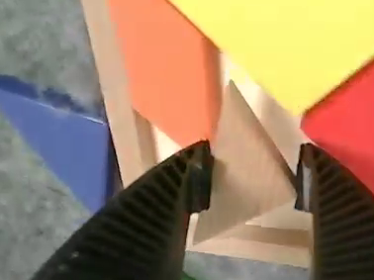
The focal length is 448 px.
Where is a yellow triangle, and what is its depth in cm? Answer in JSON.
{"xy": [315, 6], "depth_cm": 11.8}
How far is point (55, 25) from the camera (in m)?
0.145
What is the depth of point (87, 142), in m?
0.162
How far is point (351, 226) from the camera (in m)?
0.094
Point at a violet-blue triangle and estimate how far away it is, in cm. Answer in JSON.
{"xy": [49, 130], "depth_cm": 16.2}
